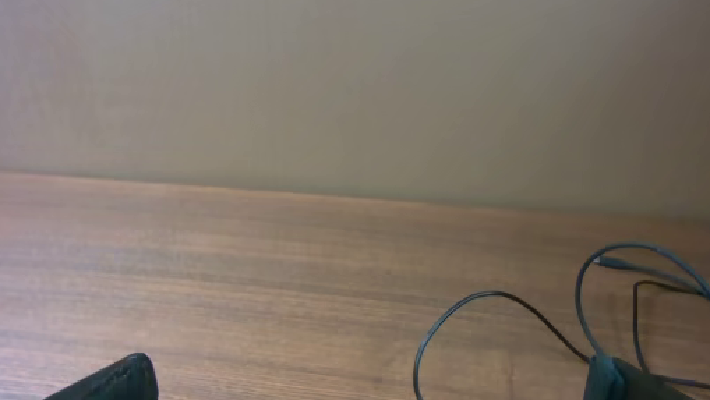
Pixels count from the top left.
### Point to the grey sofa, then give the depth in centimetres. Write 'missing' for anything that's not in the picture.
missing

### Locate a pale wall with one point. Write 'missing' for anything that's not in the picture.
(382, 59)

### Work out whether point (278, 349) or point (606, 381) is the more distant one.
point (278, 349)

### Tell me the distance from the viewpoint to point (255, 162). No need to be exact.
66 cm

